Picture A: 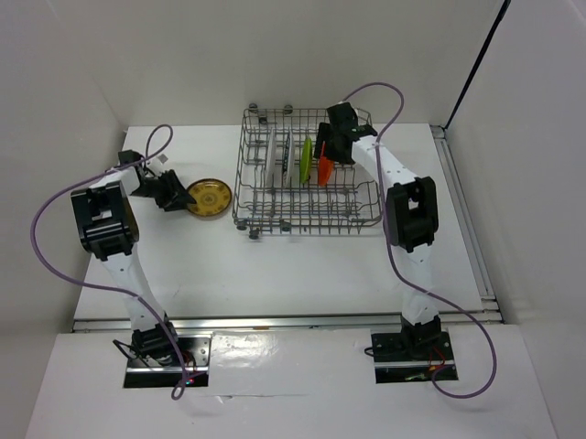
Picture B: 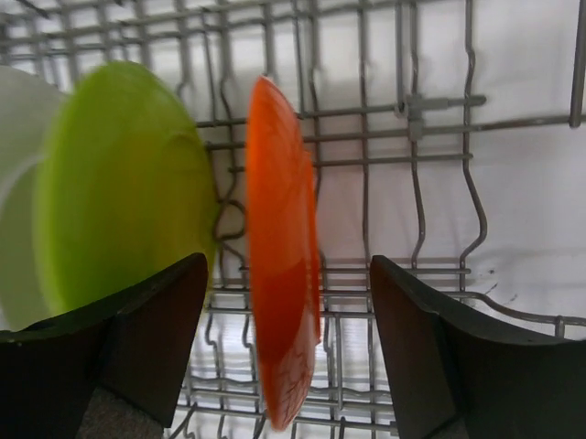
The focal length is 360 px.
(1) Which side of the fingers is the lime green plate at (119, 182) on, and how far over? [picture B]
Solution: 5.7 centimeters left
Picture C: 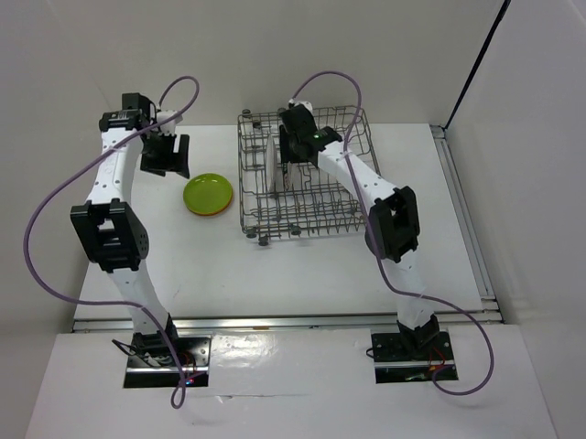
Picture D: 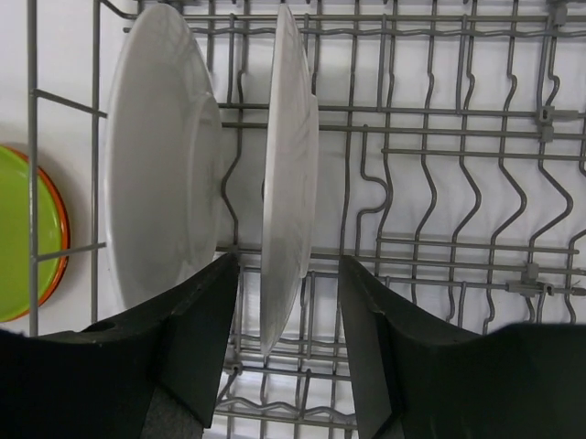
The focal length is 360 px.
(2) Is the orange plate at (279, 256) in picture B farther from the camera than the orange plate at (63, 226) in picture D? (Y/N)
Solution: N
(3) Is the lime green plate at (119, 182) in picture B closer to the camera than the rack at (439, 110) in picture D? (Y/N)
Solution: Y
